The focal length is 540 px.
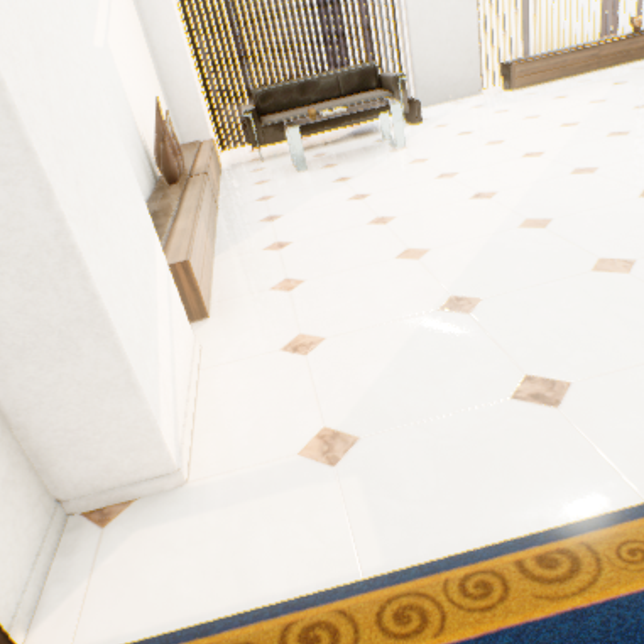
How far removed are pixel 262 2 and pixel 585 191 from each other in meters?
62.3

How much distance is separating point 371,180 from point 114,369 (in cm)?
382

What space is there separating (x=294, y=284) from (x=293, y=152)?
12.1 ft

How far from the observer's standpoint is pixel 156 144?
15.5ft

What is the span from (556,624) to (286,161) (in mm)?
6138

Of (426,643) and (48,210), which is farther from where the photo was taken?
(48,210)

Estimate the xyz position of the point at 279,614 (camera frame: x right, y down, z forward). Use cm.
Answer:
(-10, 71, 127)

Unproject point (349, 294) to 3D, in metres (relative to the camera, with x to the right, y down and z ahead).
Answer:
(0.14, -0.13, 2.85)

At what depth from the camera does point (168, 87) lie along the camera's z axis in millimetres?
7136

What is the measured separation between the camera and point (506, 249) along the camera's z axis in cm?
296

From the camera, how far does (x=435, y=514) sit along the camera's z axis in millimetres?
1456

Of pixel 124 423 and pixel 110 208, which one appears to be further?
pixel 110 208

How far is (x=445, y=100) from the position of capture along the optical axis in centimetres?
818

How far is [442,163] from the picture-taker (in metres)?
4.98

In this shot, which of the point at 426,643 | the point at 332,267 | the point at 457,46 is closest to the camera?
the point at 426,643

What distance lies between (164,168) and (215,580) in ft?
12.5

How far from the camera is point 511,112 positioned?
647 centimetres

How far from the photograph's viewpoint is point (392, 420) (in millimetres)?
1857

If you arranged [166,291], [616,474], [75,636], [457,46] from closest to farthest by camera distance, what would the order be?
[75,636]
[616,474]
[166,291]
[457,46]

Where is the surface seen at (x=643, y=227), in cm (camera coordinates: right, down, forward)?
(169, -49, 286)

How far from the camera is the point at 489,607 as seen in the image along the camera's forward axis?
46.5 inches

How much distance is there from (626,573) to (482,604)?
331mm
